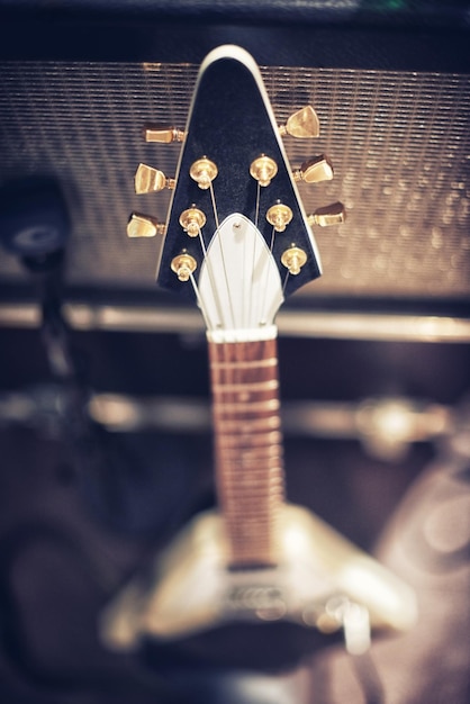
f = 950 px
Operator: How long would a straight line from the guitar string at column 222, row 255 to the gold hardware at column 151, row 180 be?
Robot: about 9.0 cm
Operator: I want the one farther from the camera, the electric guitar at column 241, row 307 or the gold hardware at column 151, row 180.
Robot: the electric guitar
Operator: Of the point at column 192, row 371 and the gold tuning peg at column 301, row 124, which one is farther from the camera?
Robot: the point at column 192, row 371
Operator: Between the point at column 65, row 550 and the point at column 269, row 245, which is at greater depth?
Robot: the point at column 65, row 550
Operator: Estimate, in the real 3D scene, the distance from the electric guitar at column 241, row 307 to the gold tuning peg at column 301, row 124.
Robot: about 17.8 cm
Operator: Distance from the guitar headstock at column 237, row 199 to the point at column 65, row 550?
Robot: about 60.6 cm
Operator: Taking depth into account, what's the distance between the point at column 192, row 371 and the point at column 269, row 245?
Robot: about 38.2 cm
